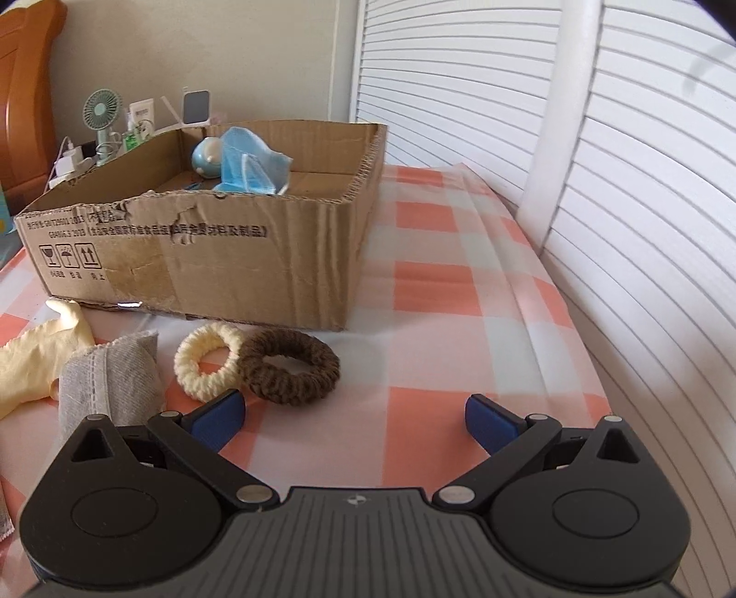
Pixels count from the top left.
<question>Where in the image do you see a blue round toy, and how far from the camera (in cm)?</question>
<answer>(x=207, y=157), 30 cm</answer>
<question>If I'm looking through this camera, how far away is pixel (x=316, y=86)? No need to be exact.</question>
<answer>Roughly 82 cm</answer>
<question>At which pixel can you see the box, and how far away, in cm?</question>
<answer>(x=207, y=262), 16 cm</answer>
